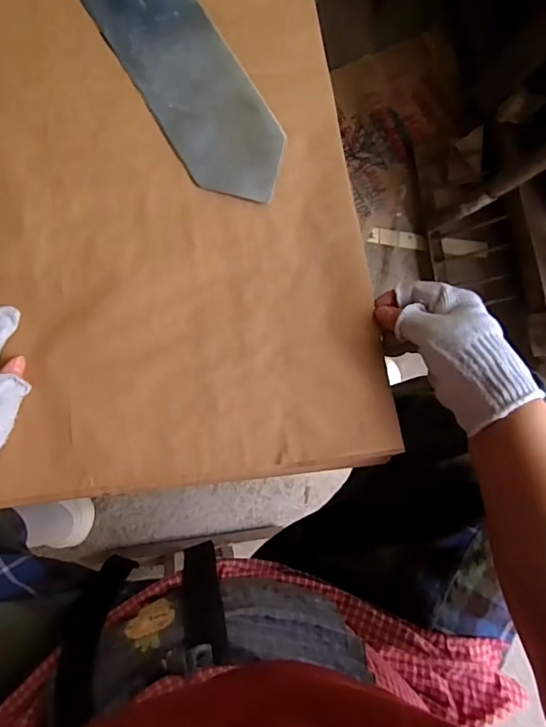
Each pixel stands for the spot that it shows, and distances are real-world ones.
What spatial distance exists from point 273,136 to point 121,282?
198 mm

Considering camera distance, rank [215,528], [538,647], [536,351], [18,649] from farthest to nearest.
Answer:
[536,351]
[215,528]
[18,649]
[538,647]

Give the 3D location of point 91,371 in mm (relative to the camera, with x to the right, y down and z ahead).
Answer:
(-161, 7, 396)

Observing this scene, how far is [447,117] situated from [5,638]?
3.859 feet

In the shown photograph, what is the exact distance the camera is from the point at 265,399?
0.414 meters

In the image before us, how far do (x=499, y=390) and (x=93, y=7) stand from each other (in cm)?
50.1

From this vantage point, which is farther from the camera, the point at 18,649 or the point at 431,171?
the point at 431,171

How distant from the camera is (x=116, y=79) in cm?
42.7

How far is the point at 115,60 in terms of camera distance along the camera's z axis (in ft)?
1.406

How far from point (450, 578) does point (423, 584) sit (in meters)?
0.023

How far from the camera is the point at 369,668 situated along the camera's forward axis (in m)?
0.373

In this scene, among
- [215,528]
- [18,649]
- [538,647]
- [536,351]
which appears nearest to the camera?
[538,647]

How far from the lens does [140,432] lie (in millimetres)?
391

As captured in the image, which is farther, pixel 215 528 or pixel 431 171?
pixel 431 171

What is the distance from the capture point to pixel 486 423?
0.377 metres

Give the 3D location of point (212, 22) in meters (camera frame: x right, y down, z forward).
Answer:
(-0.063, -0.340, 0.456)

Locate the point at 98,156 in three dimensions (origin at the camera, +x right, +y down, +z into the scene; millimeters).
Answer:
(-165, -194, 418)

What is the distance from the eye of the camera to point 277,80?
18.07 inches

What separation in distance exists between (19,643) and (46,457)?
166 mm

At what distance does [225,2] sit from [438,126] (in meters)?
0.720

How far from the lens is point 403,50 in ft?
3.472

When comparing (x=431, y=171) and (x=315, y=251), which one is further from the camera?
(x=431, y=171)

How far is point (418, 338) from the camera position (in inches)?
15.78
